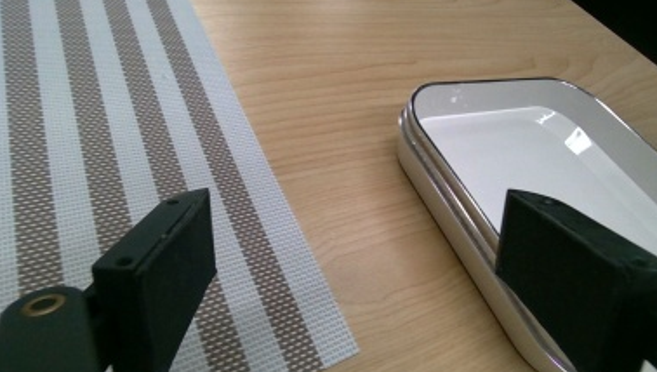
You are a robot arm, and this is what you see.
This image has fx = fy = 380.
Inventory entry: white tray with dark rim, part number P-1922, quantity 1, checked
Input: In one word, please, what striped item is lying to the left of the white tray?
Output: Placemat
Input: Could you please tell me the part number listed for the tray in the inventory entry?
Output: The part number listed for the tray is P-1922.
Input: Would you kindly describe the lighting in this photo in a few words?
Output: Soft and slightly dim
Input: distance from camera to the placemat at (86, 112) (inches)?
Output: Close to 6.2 in.
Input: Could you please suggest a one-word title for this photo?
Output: Tabletop
